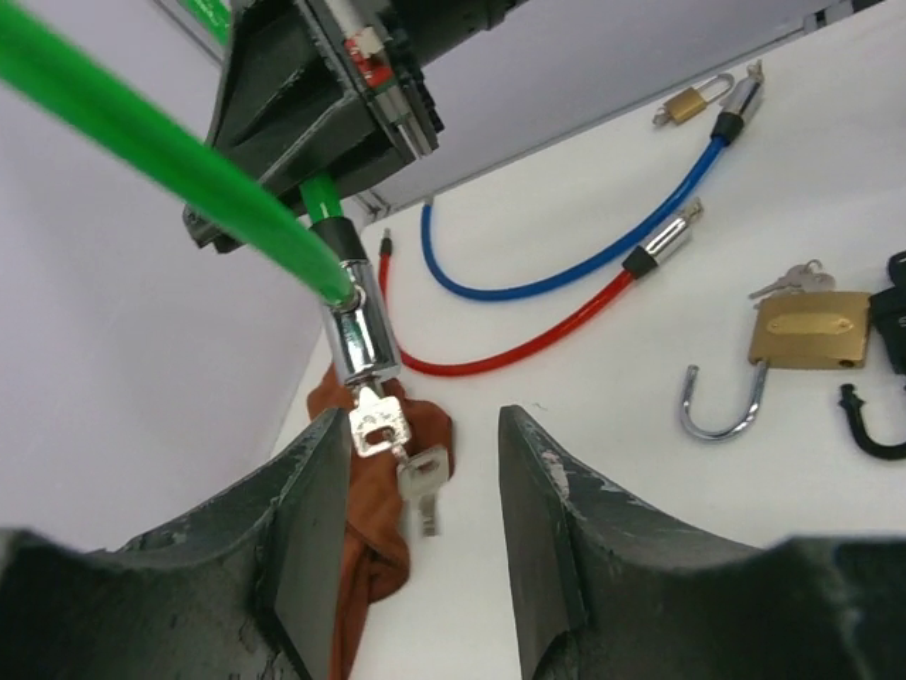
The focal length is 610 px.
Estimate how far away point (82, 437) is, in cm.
64.6
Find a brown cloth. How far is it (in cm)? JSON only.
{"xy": [375, 570], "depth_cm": 52.6}
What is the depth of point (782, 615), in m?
0.04
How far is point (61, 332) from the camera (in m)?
0.65
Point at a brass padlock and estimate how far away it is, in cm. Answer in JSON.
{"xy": [813, 325], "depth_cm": 39.1}
